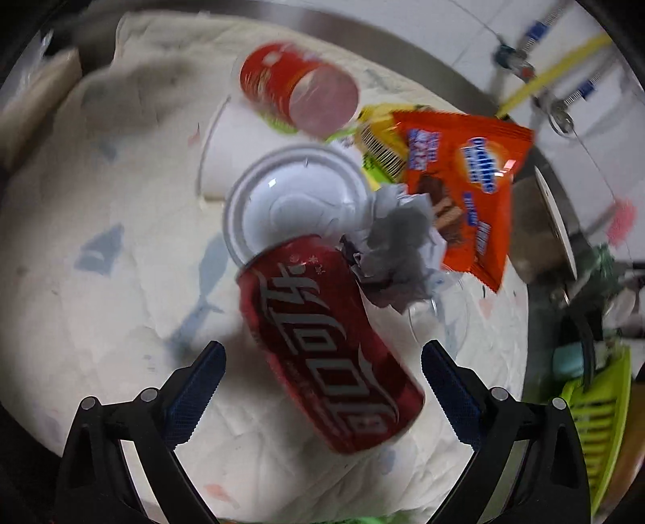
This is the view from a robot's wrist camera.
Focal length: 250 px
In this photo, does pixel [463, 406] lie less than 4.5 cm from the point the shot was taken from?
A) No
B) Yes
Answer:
A) No
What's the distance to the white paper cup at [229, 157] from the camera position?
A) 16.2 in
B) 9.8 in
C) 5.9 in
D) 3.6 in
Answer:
C) 5.9 in
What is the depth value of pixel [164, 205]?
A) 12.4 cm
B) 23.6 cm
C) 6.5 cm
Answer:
A) 12.4 cm
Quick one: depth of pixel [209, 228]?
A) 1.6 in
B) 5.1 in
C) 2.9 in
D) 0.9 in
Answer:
B) 5.1 in
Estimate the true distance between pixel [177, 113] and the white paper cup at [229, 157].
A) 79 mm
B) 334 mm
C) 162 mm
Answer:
A) 79 mm
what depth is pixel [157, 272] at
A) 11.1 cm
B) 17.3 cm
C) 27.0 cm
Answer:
A) 11.1 cm
